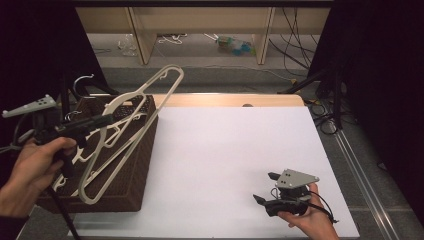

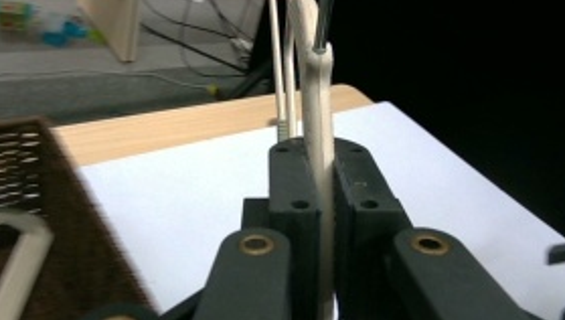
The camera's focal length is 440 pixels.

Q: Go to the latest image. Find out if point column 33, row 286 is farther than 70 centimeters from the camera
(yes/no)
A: no
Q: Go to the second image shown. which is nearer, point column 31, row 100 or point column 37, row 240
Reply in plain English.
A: Of the two, point column 31, row 100 and point column 37, row 240, the one nearest the camera is point column 37, row 240.
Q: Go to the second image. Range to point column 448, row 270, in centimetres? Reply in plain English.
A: The camera sees point column 448, row 270 at a depth of 6.6 centimeters.
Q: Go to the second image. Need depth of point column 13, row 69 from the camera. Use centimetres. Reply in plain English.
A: The distance between the lens and point column 13, row 69 is 158.9 centimeters.
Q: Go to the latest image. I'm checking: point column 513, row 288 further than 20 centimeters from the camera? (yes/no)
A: yes
